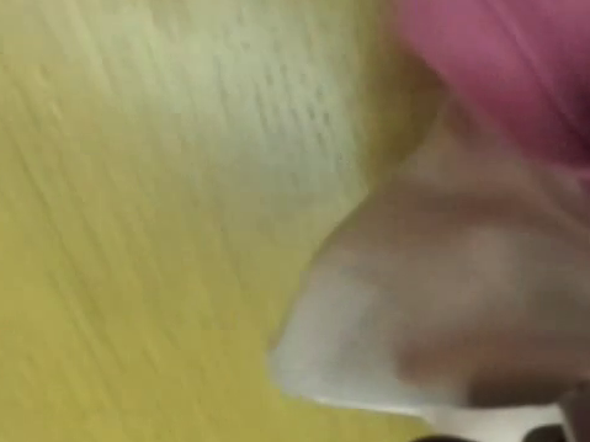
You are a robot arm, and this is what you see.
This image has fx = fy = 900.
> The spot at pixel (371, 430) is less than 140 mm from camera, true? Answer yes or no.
no
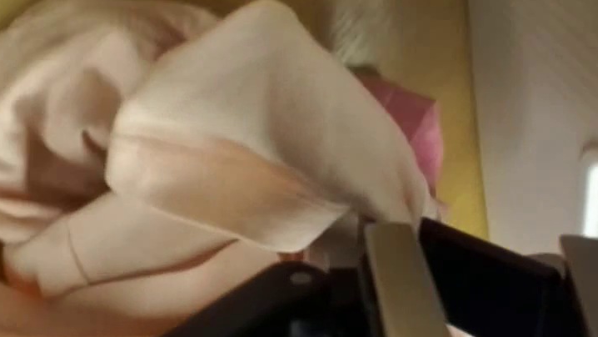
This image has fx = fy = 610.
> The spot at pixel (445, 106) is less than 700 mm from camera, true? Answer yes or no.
yes
